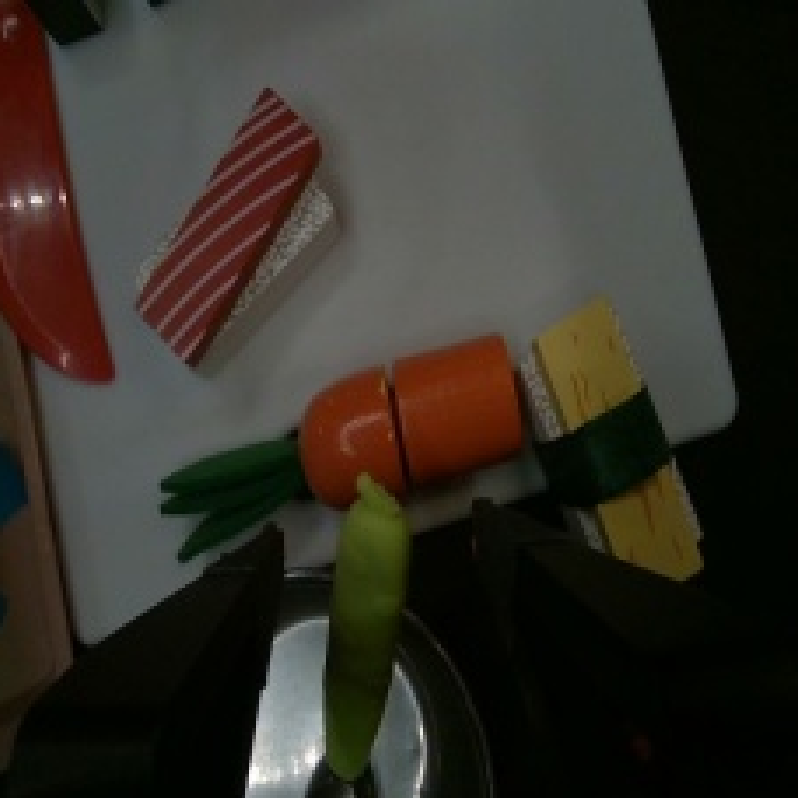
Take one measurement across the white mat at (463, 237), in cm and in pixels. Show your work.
Real size ≈ 24.6 cm
Edges: (106, 321), (686, 186)
Apparent size = √((686 - 106)² + (321 - 186)²) = 596 px
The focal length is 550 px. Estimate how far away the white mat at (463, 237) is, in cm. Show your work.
Depth = focal length × real size / apparent size = 550 × 24.6 / 596 = 22.7 cm
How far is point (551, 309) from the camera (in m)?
0.224
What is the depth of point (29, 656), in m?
0.229
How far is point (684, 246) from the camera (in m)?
0.223
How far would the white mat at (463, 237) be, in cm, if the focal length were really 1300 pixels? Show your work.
Depth = focal length × real size / apparent size = 1300 × 24.6 / 596 = 53.7 cm
